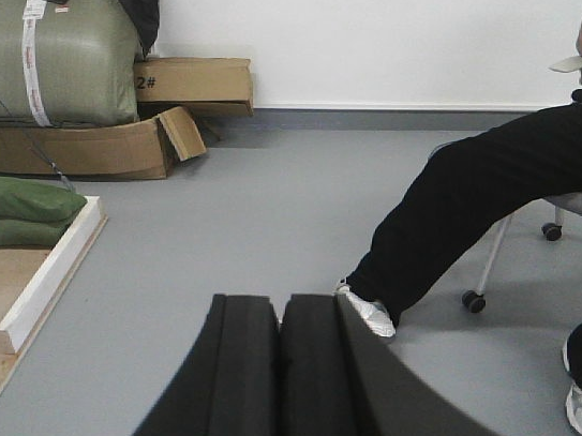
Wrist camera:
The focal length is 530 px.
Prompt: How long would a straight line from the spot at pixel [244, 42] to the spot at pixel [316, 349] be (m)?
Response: 2.384 meters

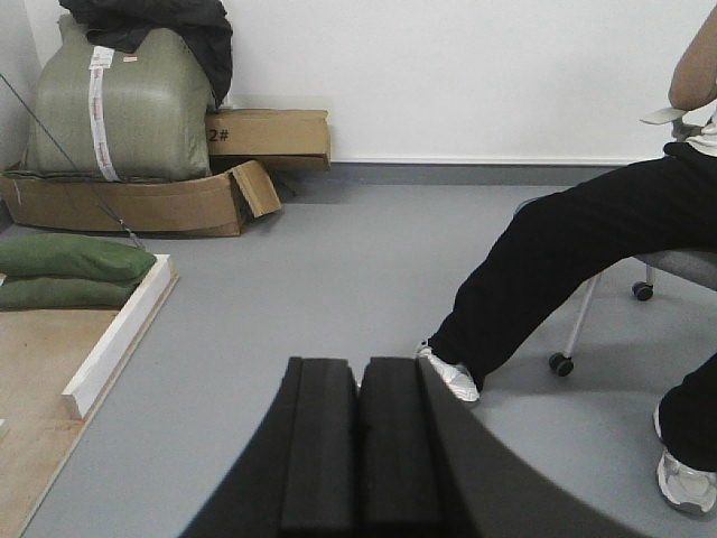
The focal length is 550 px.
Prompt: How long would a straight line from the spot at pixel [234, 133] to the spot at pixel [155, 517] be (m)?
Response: 1.482 meters

